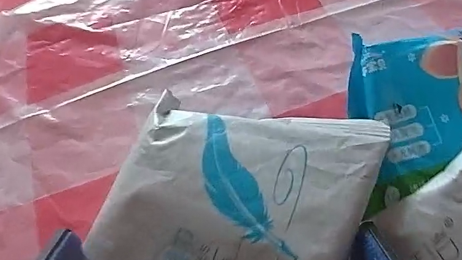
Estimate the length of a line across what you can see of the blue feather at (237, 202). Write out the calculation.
Actual span ≈ 1.4 cm
Edges: (220, 212), (260, 189)
Apparent span = √((260 − 220)² + (212 − 189)²) = 46 px
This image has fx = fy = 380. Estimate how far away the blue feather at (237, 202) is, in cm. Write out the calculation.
Depth = focal length × actual span ÷ apparent span = 380 × 1.4 ÷ 46 = 11.6 cm
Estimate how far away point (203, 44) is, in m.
0.190
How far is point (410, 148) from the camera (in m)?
0.119
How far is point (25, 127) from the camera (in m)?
0.177
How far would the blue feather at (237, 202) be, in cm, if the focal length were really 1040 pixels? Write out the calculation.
Depth = focal length × actual span ÷ apparent span = 1040 × 1.4 ÷ 46 = 31.7 cm
